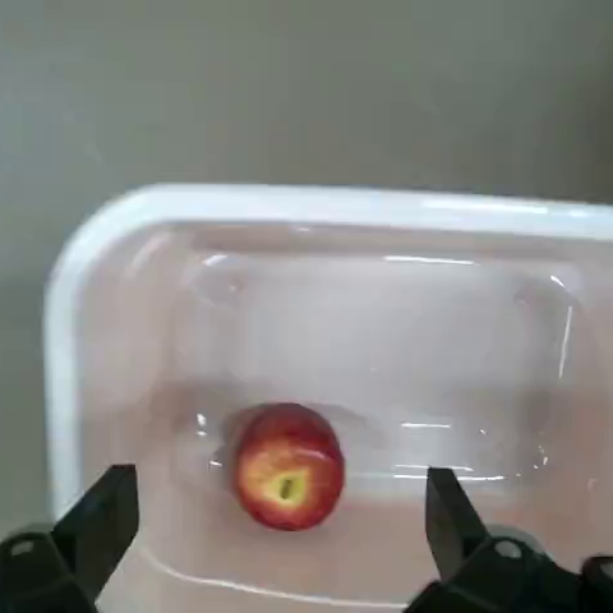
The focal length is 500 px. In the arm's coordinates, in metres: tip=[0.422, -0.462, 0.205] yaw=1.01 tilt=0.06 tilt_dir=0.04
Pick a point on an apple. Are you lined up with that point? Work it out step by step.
Apple: at (287, 479)
Spot straight below the gripper: (294, 334)
Gap right in the image ≈ -0.004 m
Gap up in the image ≈ -0.077 m
Image right, in the arm's axes = (cos(yaw), sin(yaw)) = (cos(1.01), sin(1.01)) = (0.532, 0.847)
Image up, in the arm's axes = (-sin(yaw), cos(yaw)) = (-0.847, 0.532)
Move = gap right * image right + gap up * image up = -0.004 * (0.532, 0.847) + (-0.077) * (-0.847, 0.532) = (0.063, -0.044) m
Target = tip + move = (0.422, -0.462) + (0.063, -0.044) = (0.485, -0.506) m
Distance to move = sqrt(0.063^2 + (-0.044)^2) = 0.077 m
Lined up (within 0.02 m)? 0.077 >= 0.02, so no
